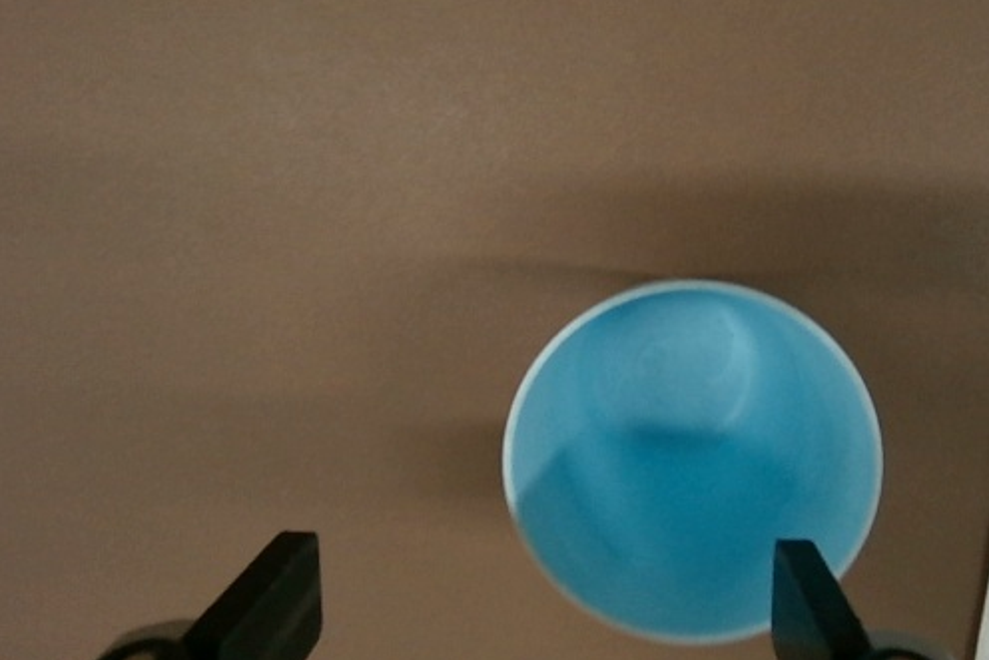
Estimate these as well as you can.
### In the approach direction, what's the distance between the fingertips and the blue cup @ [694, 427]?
About 7.6 cm along the axis.

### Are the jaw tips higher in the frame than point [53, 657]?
Yes.

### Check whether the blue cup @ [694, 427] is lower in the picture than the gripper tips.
No.

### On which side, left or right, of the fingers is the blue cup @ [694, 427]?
Right, judging by the image.

